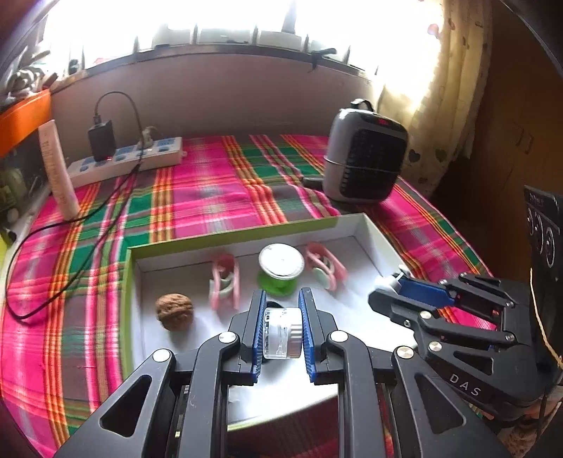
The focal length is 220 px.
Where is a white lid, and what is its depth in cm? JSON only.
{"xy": [280, 261], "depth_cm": 17.2}
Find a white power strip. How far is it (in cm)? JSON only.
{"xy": [165, 153], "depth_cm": 30.0}
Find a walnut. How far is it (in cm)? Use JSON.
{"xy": [175, 309], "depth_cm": 13.6}
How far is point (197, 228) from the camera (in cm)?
22.7
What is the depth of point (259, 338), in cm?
8.4
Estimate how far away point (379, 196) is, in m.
0.296
